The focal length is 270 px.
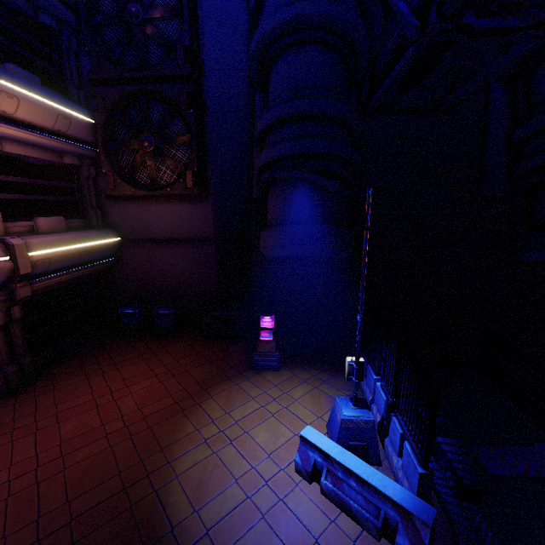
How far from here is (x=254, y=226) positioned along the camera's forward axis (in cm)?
962

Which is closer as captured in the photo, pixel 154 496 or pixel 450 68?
pixel 154 496

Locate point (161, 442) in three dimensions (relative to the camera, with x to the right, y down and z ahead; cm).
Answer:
(-267, 408, 655)

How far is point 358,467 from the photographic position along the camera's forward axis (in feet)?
16.1

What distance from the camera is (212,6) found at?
1057 cm

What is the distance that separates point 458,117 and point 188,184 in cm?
958

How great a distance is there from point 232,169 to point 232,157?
51cm

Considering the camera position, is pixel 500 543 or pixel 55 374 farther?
pixel 55 374

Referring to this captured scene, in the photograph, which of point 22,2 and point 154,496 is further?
point 22,2

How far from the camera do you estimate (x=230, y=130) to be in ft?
39.3

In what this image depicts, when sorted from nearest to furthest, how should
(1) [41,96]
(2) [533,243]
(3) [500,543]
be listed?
(3) [500,543]
(2) [533,243]
(1) [41,96]

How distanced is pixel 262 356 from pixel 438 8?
909 centimetres

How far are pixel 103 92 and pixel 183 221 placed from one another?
549 cm

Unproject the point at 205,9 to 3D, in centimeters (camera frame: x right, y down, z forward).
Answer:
(-255, -1003, 1041)

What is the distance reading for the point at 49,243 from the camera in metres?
8.95

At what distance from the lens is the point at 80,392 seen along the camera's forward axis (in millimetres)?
8391

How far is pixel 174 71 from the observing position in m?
9.99

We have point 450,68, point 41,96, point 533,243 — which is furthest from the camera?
point 41,96

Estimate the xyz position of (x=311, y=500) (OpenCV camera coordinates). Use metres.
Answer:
(0.74, 4.37, 5.22)

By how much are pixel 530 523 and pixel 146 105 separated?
612 inches

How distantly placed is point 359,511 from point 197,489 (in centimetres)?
309

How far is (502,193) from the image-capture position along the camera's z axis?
809 centimetres

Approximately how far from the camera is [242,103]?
12.2 m
